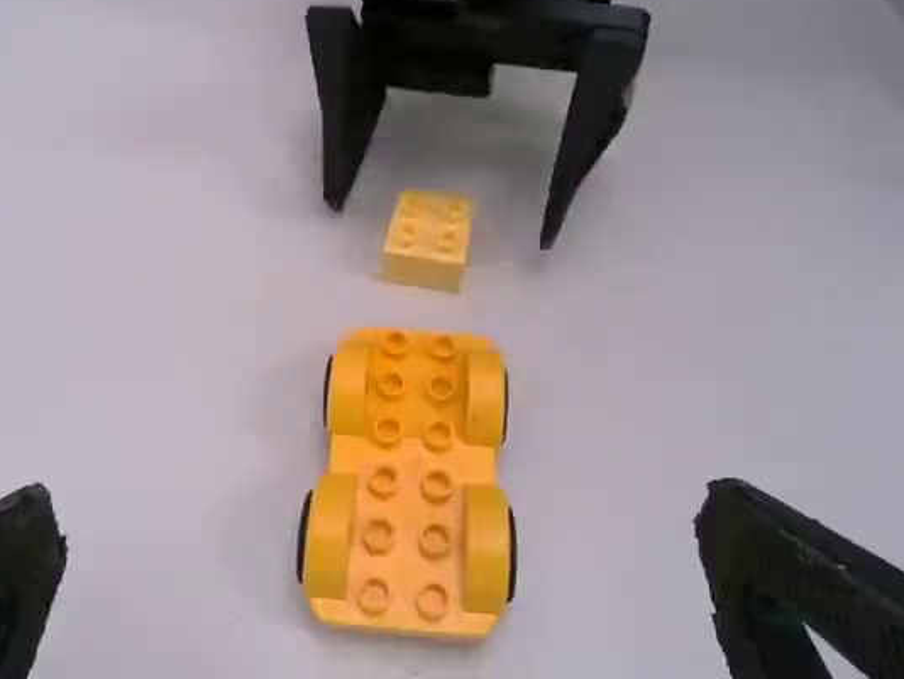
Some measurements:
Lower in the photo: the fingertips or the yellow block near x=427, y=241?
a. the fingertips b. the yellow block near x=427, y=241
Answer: a
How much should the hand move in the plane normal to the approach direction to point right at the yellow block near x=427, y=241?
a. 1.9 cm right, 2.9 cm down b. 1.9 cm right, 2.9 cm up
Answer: a
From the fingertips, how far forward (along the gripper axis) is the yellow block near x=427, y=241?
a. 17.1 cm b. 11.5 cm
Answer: a
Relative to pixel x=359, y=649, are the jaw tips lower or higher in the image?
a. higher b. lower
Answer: a
